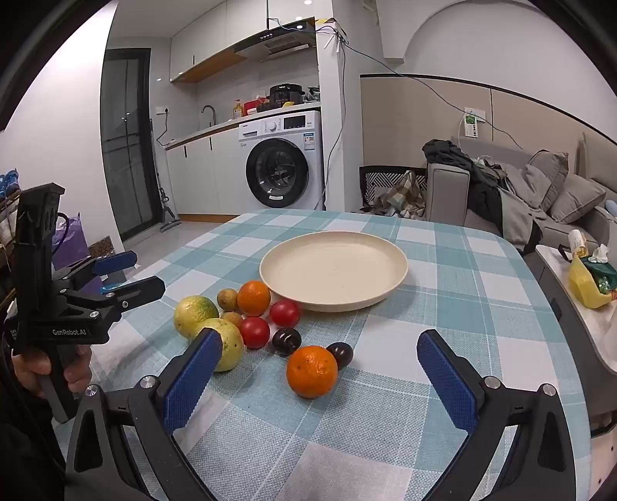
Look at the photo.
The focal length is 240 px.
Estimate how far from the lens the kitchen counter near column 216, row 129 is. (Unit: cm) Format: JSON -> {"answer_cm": 154.8}
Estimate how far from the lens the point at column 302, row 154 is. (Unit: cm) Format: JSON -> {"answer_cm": 131.4}
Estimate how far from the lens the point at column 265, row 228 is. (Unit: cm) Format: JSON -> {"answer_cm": 51.6}
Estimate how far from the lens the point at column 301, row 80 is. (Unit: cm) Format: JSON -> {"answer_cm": 155.3}
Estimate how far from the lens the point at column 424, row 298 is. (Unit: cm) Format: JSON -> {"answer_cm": 26.7}
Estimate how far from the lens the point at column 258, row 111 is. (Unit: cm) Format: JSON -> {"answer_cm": 144.3}
